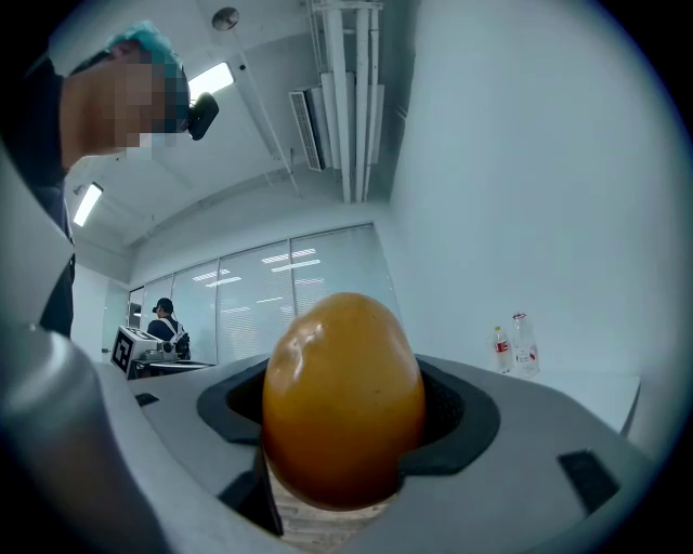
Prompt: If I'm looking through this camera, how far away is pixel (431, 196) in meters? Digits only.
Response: 1.14

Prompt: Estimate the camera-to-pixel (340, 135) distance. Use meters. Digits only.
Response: 1.32

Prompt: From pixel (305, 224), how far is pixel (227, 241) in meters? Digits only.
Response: 1.27

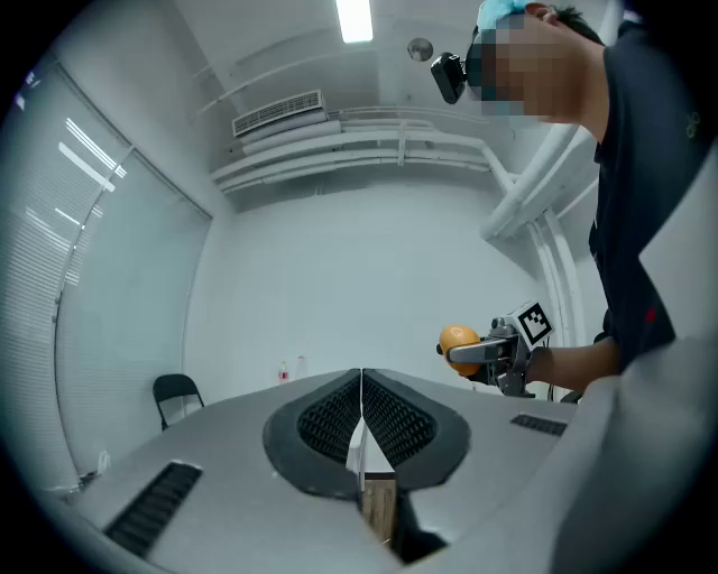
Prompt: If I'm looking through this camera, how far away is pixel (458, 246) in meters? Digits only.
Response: 1.44

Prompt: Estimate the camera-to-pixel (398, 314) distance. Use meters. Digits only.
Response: 1.29

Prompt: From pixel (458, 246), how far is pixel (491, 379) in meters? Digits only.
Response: 1.48

